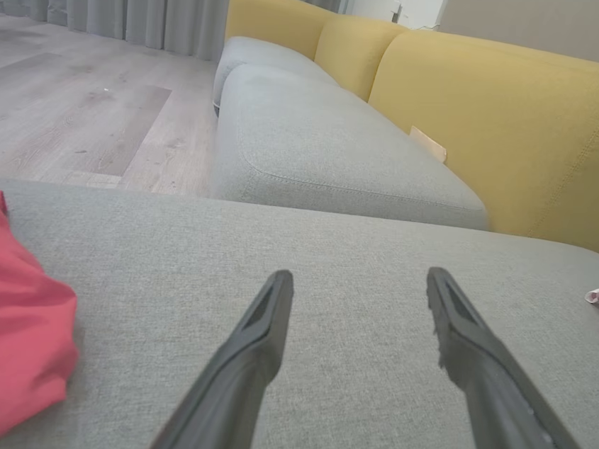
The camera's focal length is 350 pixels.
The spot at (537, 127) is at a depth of 678 mm.
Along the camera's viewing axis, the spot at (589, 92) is 594 mm out.
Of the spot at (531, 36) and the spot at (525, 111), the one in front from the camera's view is the spot at (525, 111).
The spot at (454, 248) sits 396 mm from the camera.
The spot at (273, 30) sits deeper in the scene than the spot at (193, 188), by 1420 mm.
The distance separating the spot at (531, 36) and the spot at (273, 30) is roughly 1953 mm.
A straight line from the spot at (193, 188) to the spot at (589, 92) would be 1093 mm long.
